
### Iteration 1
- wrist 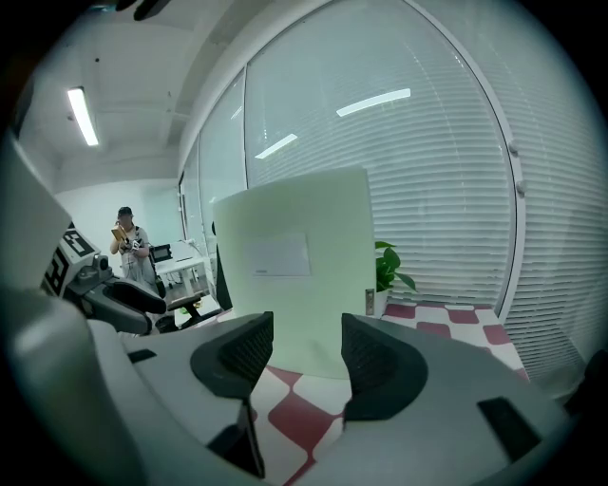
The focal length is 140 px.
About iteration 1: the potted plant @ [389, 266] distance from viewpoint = 0.331 m
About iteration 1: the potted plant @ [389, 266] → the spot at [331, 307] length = 0.235 m

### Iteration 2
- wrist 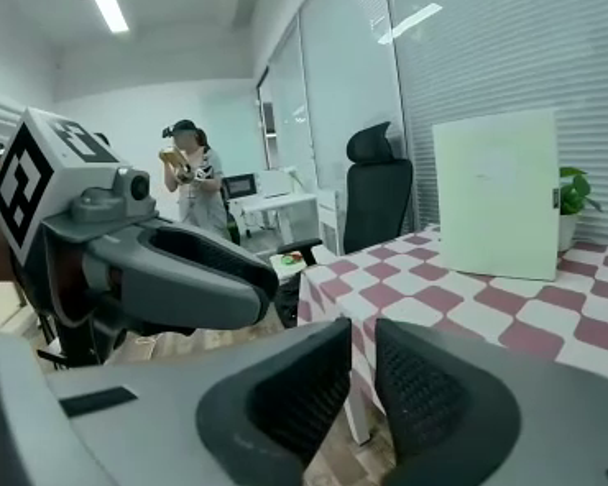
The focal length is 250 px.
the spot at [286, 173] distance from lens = 2.273 m
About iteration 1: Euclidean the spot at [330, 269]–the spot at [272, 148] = 0.711 m
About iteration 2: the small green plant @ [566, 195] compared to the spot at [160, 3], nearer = the small green plant @ [566, 195]
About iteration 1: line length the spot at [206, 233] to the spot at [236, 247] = 1.601 m
